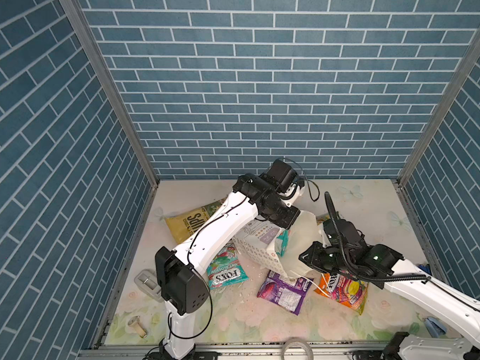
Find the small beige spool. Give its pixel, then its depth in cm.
(134, 321), 81.5 cm
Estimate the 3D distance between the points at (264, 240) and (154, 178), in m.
0.72
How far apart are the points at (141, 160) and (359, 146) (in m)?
0.96
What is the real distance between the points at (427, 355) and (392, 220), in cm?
62.4
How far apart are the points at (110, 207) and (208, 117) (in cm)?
49.0
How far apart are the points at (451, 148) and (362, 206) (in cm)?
39.3
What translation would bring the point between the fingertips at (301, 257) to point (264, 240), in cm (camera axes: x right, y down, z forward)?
-11.4, -4.6, 3.3
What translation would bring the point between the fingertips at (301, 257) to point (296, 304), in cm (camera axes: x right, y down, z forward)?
-1.0, 16.5, 6.6
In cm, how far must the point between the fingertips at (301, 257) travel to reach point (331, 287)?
19.1
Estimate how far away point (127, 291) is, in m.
0.90
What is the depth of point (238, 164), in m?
1.20
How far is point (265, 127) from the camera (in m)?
1.05
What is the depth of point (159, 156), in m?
1.16
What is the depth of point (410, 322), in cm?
84.0
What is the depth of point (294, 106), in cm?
97.7
